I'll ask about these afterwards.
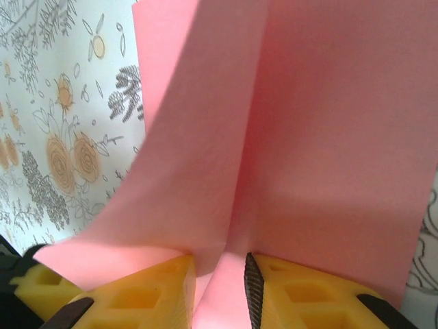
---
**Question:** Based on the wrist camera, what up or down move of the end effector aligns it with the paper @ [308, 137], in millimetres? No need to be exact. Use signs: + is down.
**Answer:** -49

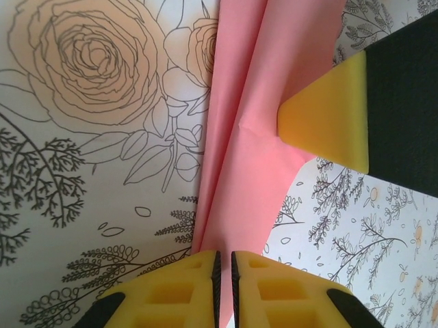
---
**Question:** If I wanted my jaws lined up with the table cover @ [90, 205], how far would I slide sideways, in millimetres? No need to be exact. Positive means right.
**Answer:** -38

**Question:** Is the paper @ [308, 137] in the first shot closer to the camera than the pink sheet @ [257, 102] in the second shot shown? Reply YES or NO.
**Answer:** YES.

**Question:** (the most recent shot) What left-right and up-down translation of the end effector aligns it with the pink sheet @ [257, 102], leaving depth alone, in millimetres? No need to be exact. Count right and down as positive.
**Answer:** (11, -49)

